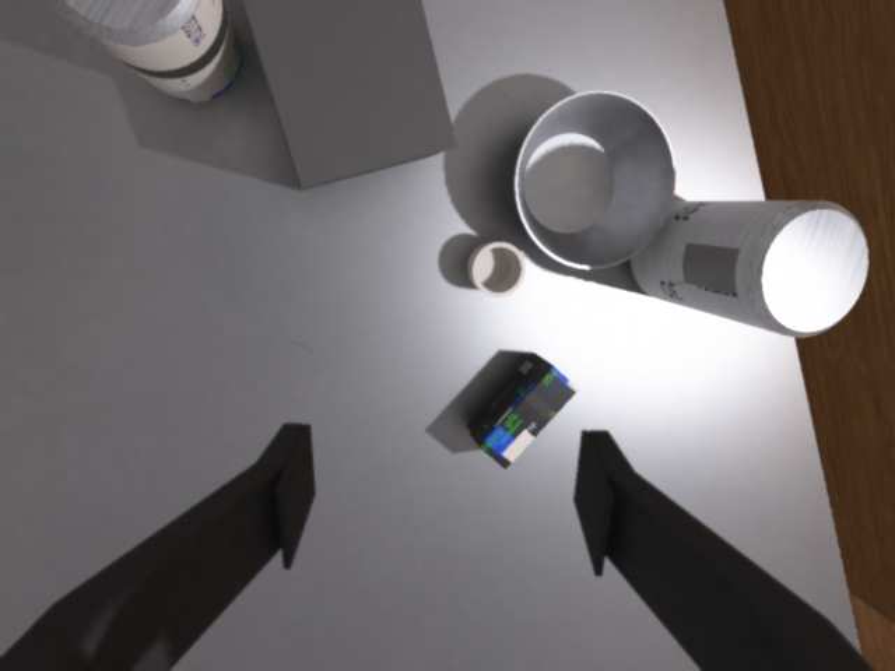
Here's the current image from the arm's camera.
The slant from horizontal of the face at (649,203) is 68°.
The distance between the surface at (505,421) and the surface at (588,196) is 149 mm.
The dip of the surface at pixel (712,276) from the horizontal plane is 90°.
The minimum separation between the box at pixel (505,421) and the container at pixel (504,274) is 48 mm.
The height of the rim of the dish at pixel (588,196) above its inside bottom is 39 mm.
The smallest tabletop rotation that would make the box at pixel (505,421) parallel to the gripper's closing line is 47°.
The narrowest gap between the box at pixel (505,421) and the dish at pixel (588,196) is 60 mm.
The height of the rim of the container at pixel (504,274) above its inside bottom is 17 mm.
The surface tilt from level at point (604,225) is 58°.
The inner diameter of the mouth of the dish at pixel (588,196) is 94 mm.
